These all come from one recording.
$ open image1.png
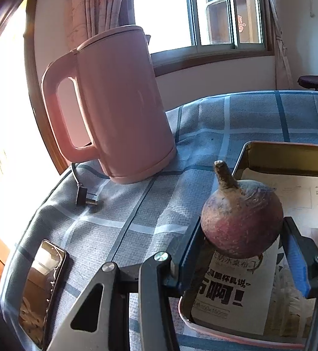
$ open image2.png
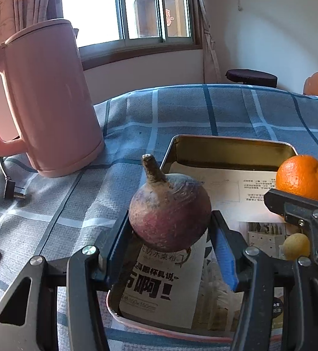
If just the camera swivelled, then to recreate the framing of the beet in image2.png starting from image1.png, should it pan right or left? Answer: right
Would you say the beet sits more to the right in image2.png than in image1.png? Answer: no
